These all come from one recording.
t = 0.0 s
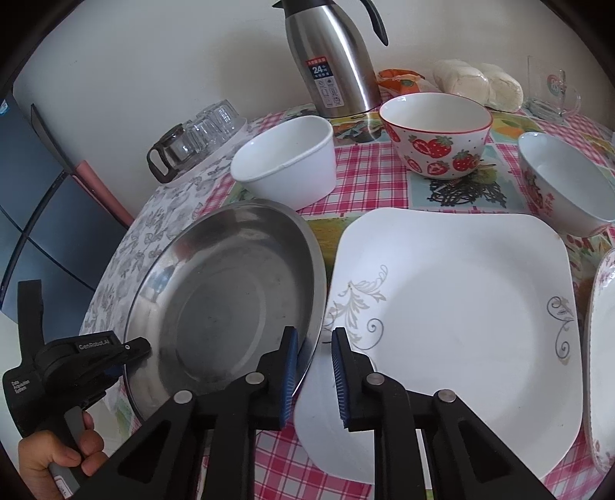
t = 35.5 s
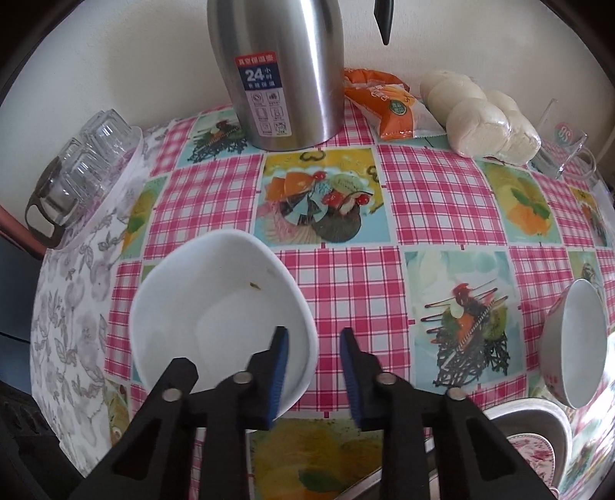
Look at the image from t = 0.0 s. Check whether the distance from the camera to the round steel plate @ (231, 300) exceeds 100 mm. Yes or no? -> Yes
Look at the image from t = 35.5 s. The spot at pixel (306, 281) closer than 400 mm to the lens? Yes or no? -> Yes
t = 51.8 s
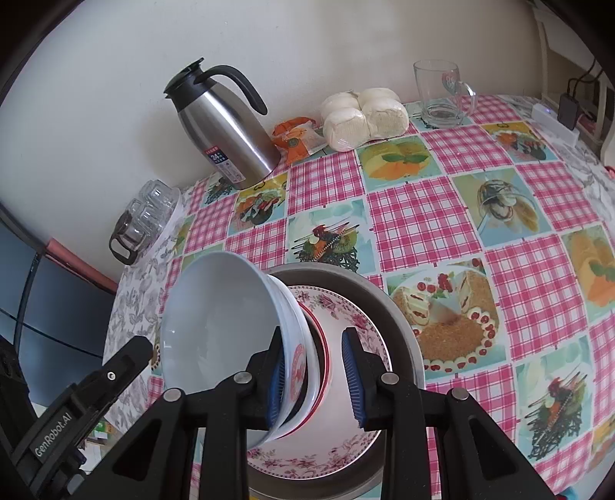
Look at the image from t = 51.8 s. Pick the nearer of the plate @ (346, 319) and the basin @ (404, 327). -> The basin
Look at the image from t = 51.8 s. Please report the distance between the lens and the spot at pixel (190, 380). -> 140 mm
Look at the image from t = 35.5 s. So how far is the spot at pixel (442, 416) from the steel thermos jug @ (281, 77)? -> 242 mm
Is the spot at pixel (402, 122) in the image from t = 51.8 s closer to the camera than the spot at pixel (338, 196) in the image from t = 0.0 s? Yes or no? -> No
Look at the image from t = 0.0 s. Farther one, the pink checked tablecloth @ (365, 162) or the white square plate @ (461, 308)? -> The pink checked tablecloth
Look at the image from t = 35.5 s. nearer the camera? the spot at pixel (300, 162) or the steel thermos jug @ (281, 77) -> The steel thermos jug @ (281, 77)
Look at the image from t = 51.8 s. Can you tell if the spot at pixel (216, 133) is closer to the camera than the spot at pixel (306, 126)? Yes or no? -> Yes
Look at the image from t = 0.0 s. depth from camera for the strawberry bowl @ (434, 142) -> 149 mm
